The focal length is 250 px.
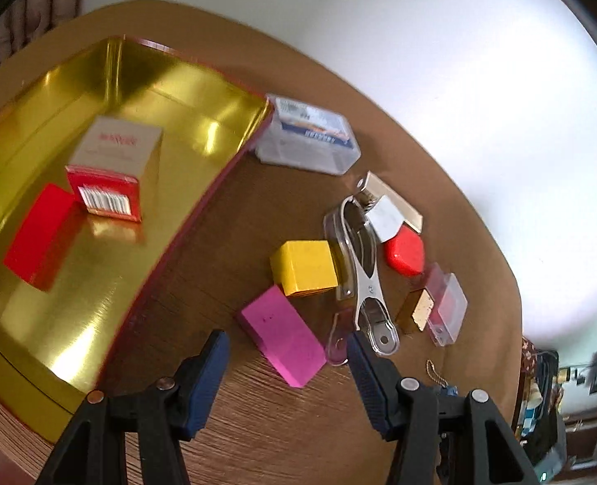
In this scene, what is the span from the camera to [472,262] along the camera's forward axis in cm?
32.1

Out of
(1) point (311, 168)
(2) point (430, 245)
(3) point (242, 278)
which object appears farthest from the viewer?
(2) point (430, 245)

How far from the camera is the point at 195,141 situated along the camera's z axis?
170 millimetres

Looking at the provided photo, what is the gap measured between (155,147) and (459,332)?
1.127 ft

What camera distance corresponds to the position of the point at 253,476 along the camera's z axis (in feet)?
0.34

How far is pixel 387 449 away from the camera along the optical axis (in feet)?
0.49

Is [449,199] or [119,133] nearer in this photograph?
[119,133]

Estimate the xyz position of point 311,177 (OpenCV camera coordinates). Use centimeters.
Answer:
(1.1, -5.6, 21.2)

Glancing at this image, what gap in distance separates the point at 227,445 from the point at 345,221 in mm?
169

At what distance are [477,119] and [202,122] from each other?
392 mm

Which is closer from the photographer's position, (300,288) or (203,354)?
(203,354)

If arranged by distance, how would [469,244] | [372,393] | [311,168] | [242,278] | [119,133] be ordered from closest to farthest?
[372,393], [119,133], [242,278], [311,168], [469,244]

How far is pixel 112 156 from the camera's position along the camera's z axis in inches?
3.63

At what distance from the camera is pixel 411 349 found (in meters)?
0.20

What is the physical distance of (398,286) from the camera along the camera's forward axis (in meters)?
0.22

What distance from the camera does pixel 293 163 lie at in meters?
0.20

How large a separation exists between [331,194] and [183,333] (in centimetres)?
16.0

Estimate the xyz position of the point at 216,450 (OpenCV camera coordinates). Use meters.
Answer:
(-0.046, 0.118, 0.102)

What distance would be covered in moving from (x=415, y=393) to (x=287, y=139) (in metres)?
0.17

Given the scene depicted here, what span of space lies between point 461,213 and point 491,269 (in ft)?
0.42

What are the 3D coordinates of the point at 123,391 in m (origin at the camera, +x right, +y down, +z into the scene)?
(-0.094, 0.078, 0.093)

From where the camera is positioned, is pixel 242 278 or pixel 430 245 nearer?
pixel 242 278

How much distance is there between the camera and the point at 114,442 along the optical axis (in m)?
0.04
